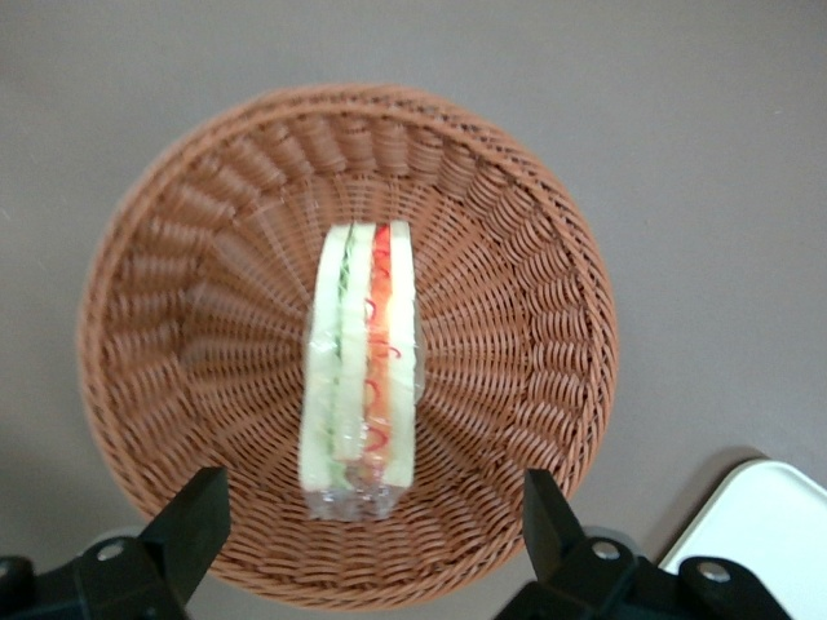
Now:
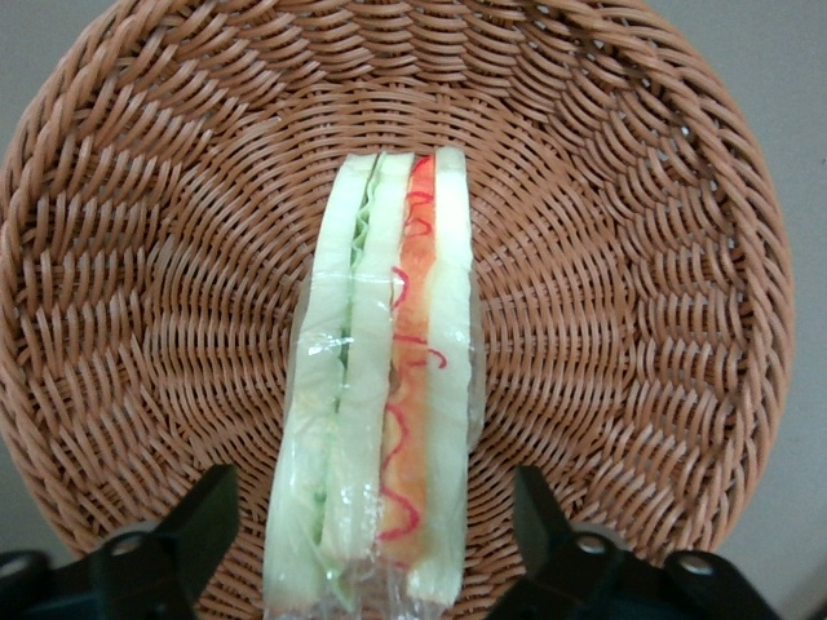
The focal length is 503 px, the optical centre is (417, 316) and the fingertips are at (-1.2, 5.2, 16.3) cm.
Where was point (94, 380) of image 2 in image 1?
[150, 386]
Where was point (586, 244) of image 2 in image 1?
[493, 280]
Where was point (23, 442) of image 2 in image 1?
[106, 428]
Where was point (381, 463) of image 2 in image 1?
[364, 411]
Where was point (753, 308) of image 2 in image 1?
[591, 319]
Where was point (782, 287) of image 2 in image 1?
[607, 305]
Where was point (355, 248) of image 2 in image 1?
[341, 287]
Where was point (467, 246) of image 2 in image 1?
[411, 284]
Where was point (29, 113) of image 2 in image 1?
[122, 203]
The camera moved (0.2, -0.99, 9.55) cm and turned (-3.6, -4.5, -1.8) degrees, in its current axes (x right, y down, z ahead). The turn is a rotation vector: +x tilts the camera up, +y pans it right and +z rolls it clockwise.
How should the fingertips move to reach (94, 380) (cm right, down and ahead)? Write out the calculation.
Same point in image 1: (150, 386)
Lens distortion: small
With the camera's turn undone = (150, 386) rotated by (3.6, 4.5, 1.8) degrees = (199, 345)
Shift in x = 199 - 94 = 105 px
Pixels from centre = 199 - 417 = -218 px
Depth = (focal length * move right - pixels from centre * move ahead) / shift = (503 * 0.2 - (-218) * 9.55) / 105 = (100.6 - (-2081.9)) / 105 = 2182.5 / 105 = 20.8 cm
Right of the camera ~ -13.5 cm
Down from the camera ~ 2.7 cm
From the fingertips = (right, down, depth) - fingertips = (-13.5, 2.7, 20.8) - (-1.2, 5.2, 16.3) = (-12.3, -2.5, 4.5) cm
Between the fingers? no
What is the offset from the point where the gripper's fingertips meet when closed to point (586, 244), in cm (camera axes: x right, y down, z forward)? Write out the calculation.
Same point in image 1: (493, 280)
Lens distortion: small
With the camera's turn undone = (493, 280) rotated by (3.6, 4.5, 1.8) degrees = (536, 250)
Shift in x = 536 - 586 = -50 px
Pixels from centre = 536 - 417 = 119 px
Depth = (focal length * move right - pixels from centre * move ahead) / shift = (503 * 0.2 - 119 * 9.55) / (-50) = (100.6 - 1136.45) / (-50) = -1035.85 / (-50) = 20.7 cm
Right of the camera = (x - centre x) * depth / focal length = (586 - 417) * 20.7 / 503 = 7.0 cm
Down from the camera = (y - centre y) * depth / focal length = (244 - 316) * 20.7 / 503 = -3.0 cm
From the fingertips = (right, down, depth) - fingertips = (7.0, -3.0, 20.7) - (-1.2, 5.2, 16.3) = (8.2, -8.2, 4.4) cm
Between the fingers? no
